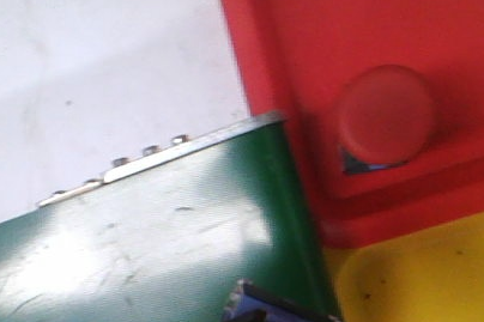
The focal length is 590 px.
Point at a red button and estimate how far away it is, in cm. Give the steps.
Location: (387, 110)
Edges: (386, 66), (386, 164)
Span in pixels = 164 - 66 = 98 px
Physical span: about 3.7 cm
Distance = focal length * physical span / span in pixels = 590 * 3.7 / 98 = 22.3 cm
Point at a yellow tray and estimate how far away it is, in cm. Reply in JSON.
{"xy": [472, 314], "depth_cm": 30.0}
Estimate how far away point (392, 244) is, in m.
0.29
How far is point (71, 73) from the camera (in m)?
0.32
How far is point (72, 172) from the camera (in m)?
0.33
